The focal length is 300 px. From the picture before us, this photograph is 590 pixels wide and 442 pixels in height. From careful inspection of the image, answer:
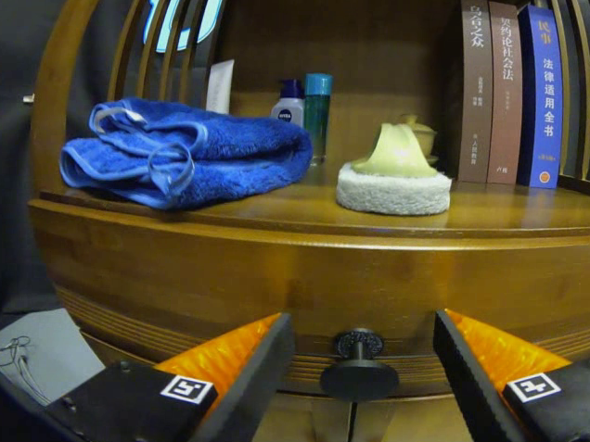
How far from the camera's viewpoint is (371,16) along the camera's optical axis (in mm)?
385

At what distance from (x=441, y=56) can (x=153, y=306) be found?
530 millimetres

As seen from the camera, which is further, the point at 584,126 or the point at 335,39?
the point at 335,39

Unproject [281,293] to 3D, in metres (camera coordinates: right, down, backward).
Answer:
(-0.008, 0.040, -0.145)

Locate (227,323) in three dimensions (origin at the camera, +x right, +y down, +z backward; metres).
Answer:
(-0.039, 0.064, -0.156)

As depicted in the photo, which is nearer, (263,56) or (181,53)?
(181,53)

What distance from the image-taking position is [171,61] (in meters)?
0.340

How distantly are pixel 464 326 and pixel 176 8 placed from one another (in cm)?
51.1

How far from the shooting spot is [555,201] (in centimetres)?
18.8

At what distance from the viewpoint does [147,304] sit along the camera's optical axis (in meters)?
0.167

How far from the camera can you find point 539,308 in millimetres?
120

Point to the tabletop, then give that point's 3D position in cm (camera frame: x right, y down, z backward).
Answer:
[553,214], at (16.8, 0.0, -14.8)

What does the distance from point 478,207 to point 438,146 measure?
260 mm

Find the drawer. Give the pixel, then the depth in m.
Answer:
(358, 288), 0.136 m

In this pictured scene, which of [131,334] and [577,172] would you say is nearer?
[131,334]

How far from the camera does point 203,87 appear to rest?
438mm

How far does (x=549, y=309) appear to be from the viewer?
11.9 centimetres

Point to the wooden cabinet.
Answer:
[70, 61]

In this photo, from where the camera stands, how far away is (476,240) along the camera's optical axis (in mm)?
130

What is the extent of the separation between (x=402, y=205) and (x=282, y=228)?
0.228 feet
